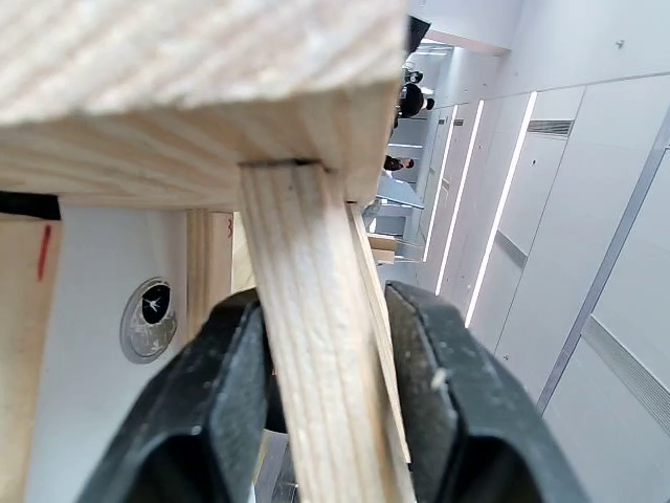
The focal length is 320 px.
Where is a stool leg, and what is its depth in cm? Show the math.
Location: (314, 347)
Edges: (269, 345), (370, 324)
Span in pixels = √((370 − 269)² + (345 − 324)²) = 103 px
Actual span ≈ 2.4 cm
Depth = focal length × actual span / span in pixels = 320 × 2.4 / 103 = 7.5 cm
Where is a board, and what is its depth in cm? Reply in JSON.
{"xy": [187, 85], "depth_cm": 4.7}
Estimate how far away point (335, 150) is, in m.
0.07
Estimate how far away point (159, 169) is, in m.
0.08
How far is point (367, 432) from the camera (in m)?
0.07
